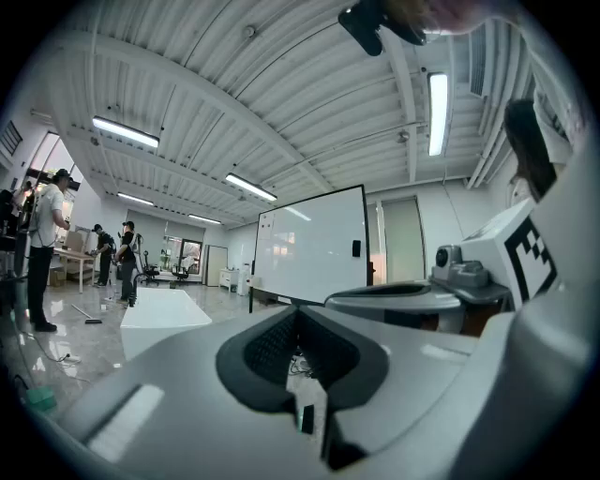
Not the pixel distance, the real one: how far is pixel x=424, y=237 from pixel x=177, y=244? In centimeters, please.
About 737 centimeters
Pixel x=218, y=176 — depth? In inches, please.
About 104 inches
